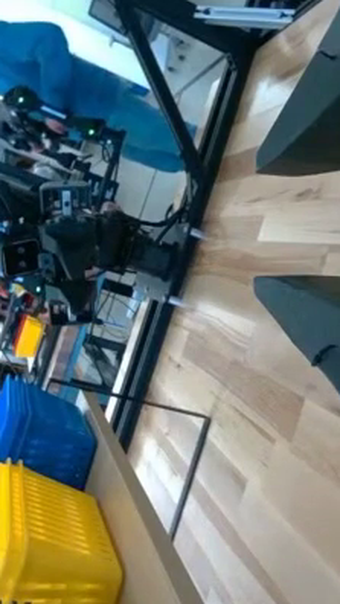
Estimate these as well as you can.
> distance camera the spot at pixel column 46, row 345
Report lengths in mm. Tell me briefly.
About 2001 millimeters.
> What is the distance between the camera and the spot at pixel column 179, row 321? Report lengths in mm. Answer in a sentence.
I'd estimate 749 millimeters.
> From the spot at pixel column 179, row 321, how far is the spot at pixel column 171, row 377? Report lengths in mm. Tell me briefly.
Estimated: 88 millimeters.
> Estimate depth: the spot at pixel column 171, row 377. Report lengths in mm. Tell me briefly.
Close to 710 millimeters.
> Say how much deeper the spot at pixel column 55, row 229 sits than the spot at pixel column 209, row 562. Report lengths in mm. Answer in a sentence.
The gap is 131 millimeters.
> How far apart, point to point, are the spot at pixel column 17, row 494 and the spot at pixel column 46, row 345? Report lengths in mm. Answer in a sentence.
It's about 1751 millimeters.
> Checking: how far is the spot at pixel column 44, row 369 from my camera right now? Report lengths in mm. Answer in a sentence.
It's about 1903 millimeters away.
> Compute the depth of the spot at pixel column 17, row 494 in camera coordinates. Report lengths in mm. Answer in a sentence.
That's 297 millimeters.
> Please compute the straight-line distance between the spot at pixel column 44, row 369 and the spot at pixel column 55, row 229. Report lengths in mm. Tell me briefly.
~1371 millimeters
